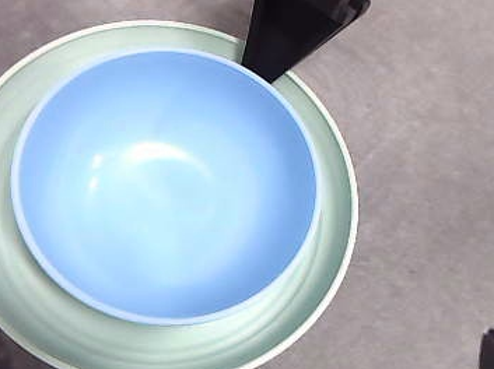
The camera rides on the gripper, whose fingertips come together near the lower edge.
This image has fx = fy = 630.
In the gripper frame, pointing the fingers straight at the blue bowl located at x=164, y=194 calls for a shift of 1.7 inches to the left and 1.6 inches down.
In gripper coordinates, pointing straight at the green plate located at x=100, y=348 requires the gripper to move down.
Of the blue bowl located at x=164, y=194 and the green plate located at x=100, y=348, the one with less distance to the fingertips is the green plate.
